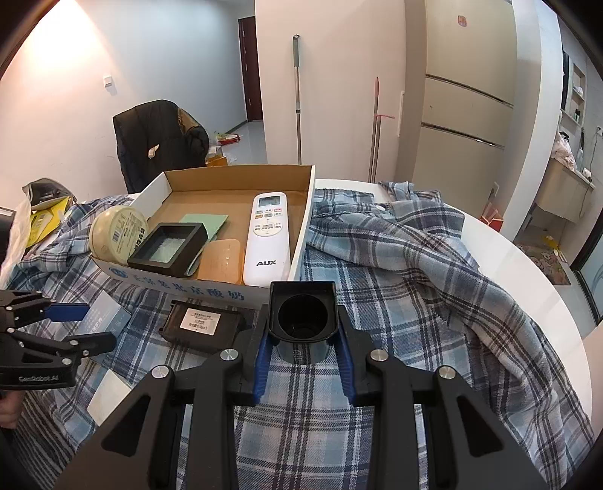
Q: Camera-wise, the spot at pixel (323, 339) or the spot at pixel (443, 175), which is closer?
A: spot at pixel (323, 339)
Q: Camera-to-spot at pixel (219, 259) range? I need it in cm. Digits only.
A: 20.5
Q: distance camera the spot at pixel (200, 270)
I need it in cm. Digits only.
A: 19.7
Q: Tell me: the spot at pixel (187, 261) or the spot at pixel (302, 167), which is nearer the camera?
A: spot at pixel (187, 261)
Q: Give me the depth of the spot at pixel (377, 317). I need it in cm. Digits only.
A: 18.2
